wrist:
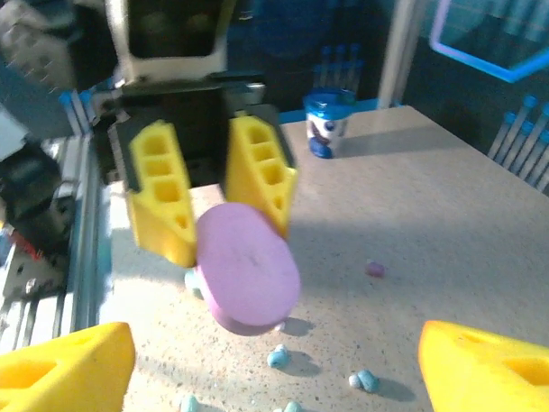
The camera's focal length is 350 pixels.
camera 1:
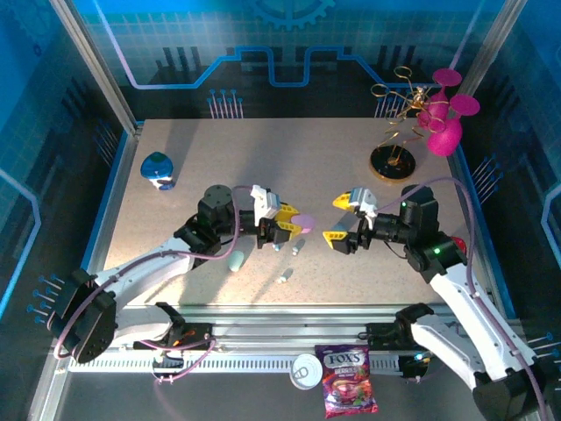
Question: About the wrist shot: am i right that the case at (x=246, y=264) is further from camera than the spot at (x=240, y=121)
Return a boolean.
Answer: False

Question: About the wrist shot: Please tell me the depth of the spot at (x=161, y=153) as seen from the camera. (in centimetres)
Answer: Approx. 16cm.

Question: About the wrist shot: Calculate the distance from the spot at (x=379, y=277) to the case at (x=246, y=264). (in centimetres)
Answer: Approx. 36cm.

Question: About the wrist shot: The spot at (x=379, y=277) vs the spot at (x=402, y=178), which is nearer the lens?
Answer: The spot at (x=379, y=277).

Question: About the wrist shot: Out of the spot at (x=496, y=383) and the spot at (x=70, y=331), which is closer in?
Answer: The spot at (x=496, y=383).

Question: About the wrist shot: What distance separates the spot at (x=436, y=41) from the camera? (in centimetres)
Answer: Approx. 77cm.

